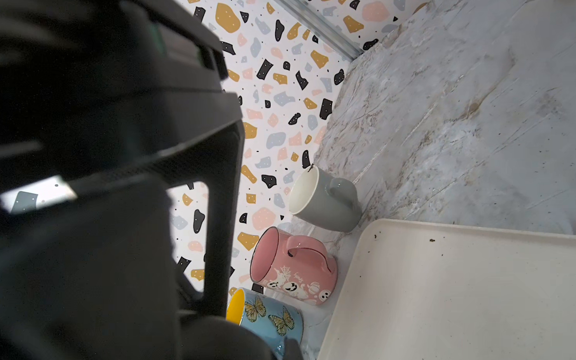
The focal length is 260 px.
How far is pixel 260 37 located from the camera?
0.69 meters

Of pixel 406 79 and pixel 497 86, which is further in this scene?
pixel 406 79

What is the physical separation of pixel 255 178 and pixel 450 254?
0.46m

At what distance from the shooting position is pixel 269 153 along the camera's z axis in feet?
2.22

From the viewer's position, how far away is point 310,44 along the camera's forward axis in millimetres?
752

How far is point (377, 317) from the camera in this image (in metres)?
0.31

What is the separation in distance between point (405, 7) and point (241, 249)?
2.102 ft

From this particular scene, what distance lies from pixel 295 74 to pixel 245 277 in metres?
0.51

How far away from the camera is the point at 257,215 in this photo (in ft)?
2.13

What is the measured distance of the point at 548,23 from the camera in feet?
1.03

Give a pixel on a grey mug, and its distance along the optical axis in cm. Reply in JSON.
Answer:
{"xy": [327, 200], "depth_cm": 38.6}

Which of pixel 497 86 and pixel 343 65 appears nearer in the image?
pixel 497 86

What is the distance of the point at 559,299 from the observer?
0.20 meters

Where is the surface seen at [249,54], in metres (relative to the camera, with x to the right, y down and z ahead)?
(-0.099, -0.288, 0.679)

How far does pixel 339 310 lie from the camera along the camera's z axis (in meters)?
0.36

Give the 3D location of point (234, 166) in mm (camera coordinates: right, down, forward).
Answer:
(-19, -4, 91)

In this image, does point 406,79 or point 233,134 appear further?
point 406,79

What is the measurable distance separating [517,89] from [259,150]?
480 mm
